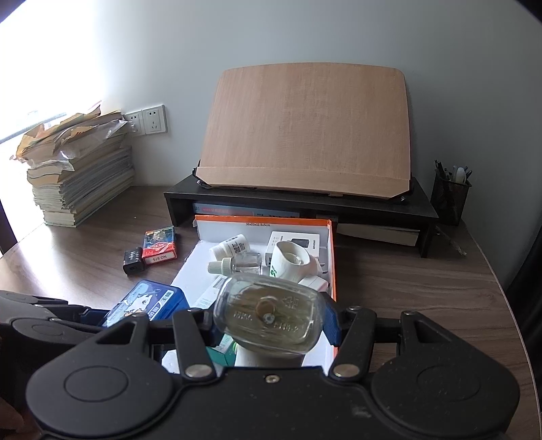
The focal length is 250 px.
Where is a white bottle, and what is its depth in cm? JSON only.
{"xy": [236, 245], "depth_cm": 37.3}
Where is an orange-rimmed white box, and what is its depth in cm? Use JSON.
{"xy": [192, 278], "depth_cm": 35.6}
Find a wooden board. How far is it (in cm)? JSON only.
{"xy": [324, 127], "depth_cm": 40.8}
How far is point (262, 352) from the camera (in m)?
0.104
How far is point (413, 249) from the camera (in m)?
0.385
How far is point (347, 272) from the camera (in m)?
0.355
